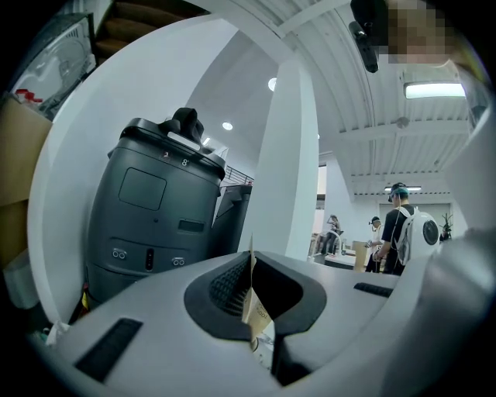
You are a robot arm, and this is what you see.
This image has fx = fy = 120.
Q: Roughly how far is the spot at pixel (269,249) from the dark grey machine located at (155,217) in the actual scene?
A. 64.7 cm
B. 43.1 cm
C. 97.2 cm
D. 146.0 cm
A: B. 43.1 cm
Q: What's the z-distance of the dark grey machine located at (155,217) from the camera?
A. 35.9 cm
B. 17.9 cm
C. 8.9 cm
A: A. 35.9 cm
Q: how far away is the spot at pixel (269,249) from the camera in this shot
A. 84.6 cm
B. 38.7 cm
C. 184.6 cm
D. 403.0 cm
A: B. 38.7 cm
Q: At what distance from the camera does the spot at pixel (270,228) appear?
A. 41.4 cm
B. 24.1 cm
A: A. 41.4 cm
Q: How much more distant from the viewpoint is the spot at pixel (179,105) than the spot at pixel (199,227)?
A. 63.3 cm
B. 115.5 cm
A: B. 115.5 cm
